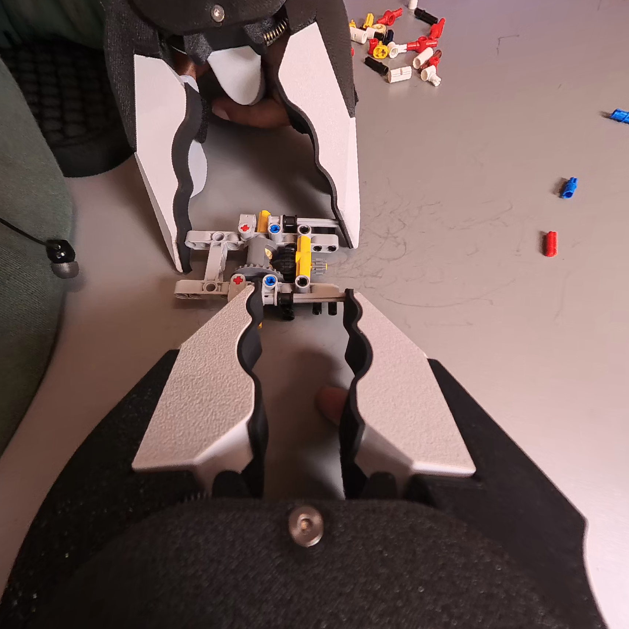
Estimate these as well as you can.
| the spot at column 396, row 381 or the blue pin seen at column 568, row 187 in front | spot at column 396, row 381 |
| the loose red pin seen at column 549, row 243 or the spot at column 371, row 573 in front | spot at column 371, row 573 |
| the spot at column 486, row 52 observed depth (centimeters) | 24.3 |
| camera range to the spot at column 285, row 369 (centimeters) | 15.7 |
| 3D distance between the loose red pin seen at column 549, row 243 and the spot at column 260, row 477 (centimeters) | 19.9 |
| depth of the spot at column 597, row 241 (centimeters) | 17.4 |
